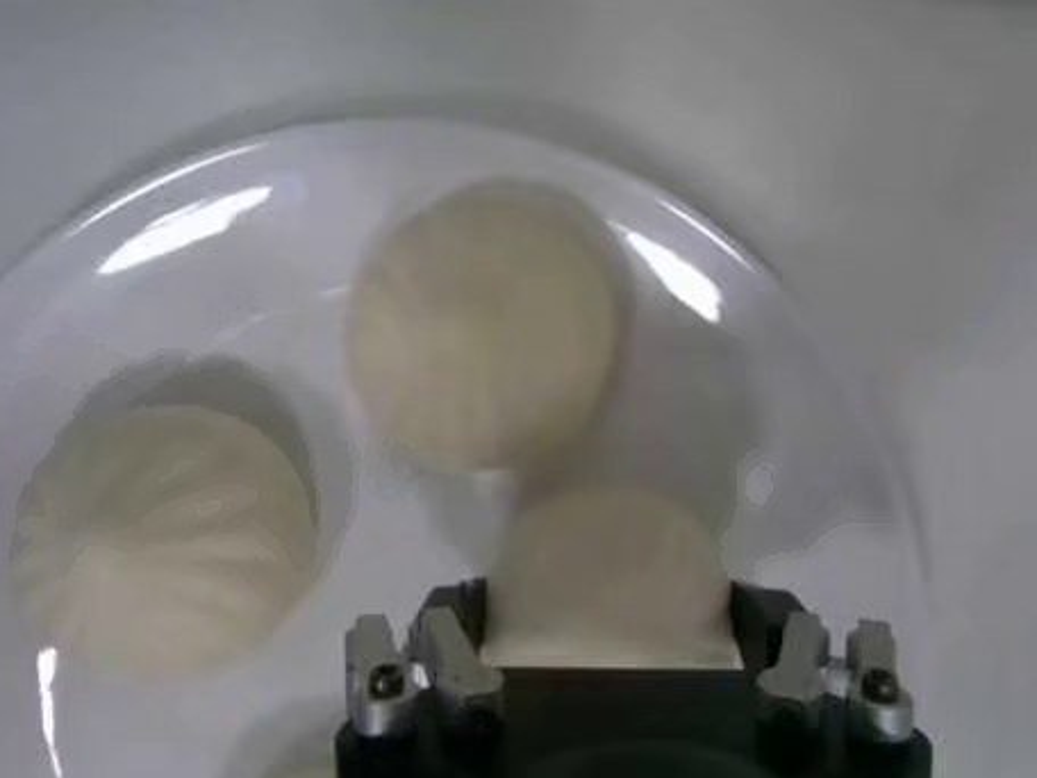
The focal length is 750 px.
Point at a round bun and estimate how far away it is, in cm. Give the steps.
Position in the image: (162, 563)
Opposite edges: (162, 408), (162, 676)
Size in the image = 676 − 408 = 268 px
True size ≈ 7.4 cm
Distance from the camera = focal length × true size / size in the image = 750 × 7.4 / 268 = 20.7 cm
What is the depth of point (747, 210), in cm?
25.8
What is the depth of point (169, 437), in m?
0.20
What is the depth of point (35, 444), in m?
0.22
